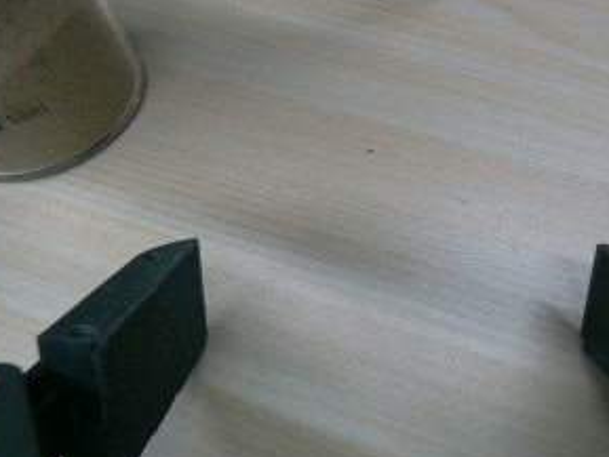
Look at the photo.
How far is pixel <329, 234> from me, looking through this camera (cm)? Leave out the unit. Answer: 11.3
Work out how much farther pixel <515, 188> lies from the camera than pixel <582, 380> does. Use cm. Leave out the unit. Answer: 2.4
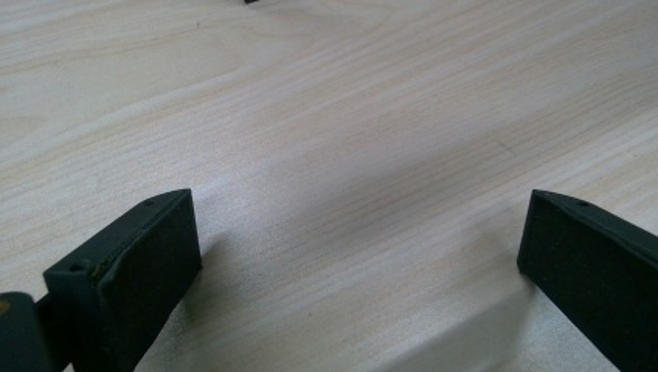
How far is the table at <326, 117> from me, looking through this camera (cm)? Leave out the unit. Answer: 12.3
Work out how much farther pixel <306, 228> lies from the camera than pixel <599, 268> does. Use cm. Leave out the unit. Answer: 4.4
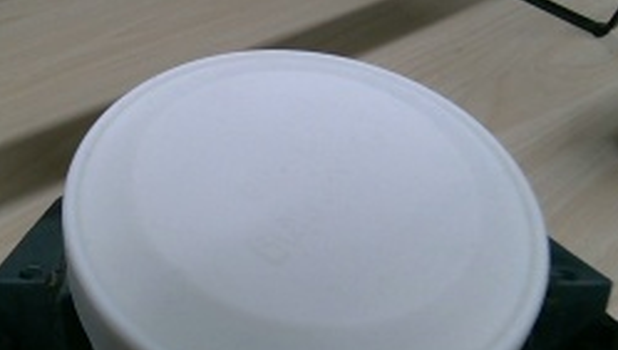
How far is the white-lidded jar at <301, 259> from me, looking through this camera (cm)? Leave out the unit. Answer: 6.6
